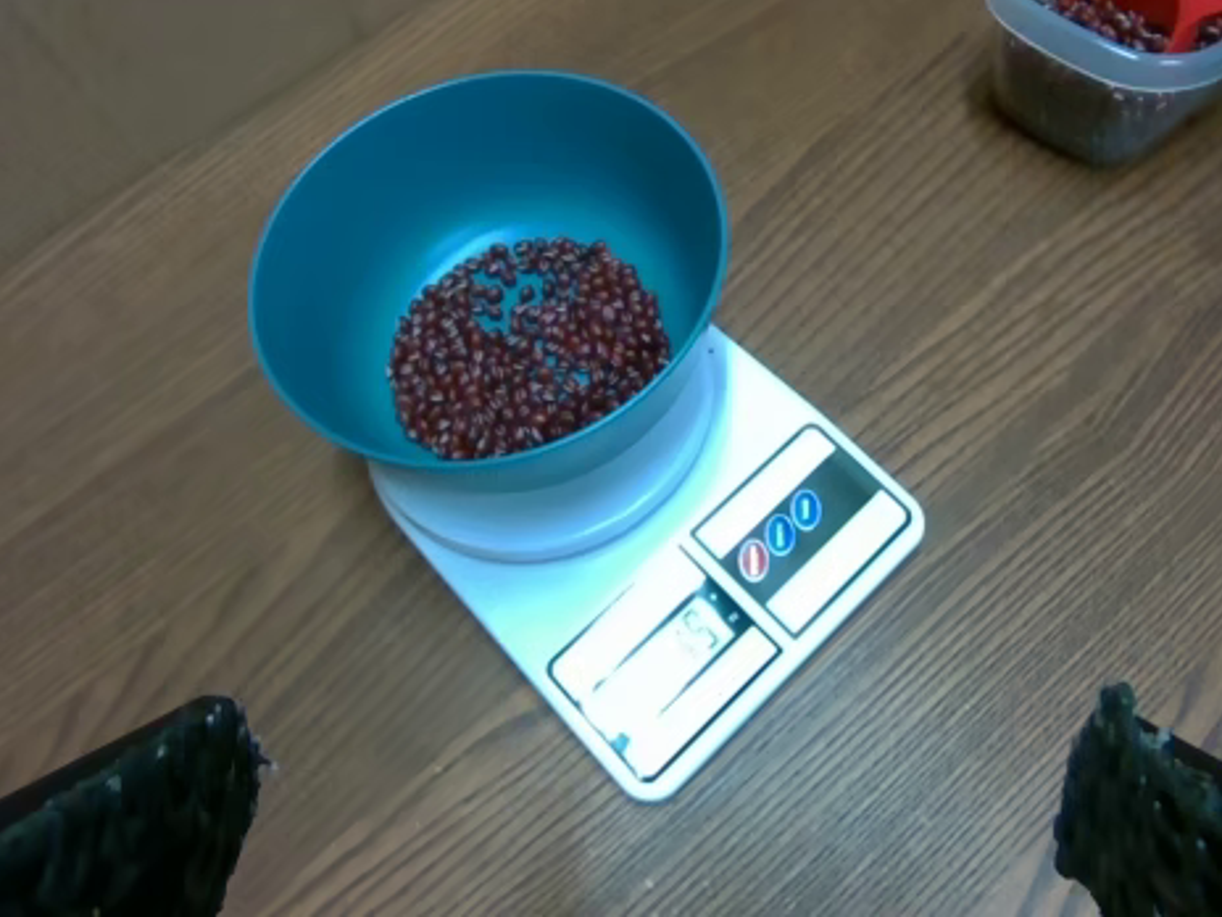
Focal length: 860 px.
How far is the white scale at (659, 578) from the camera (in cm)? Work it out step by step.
Real size ≈ 15.0 cm
Edges: (503, 648), (773, 378)
Apparent size = √((773 - 503)² + (648 - 378)²) = 382 px
Distance from the camera = focal length × real size / apparent size = 860 × 15.0 / 382 = 33.8 cm
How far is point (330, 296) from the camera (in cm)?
33.0
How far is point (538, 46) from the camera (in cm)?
49.3
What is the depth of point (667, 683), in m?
0.307
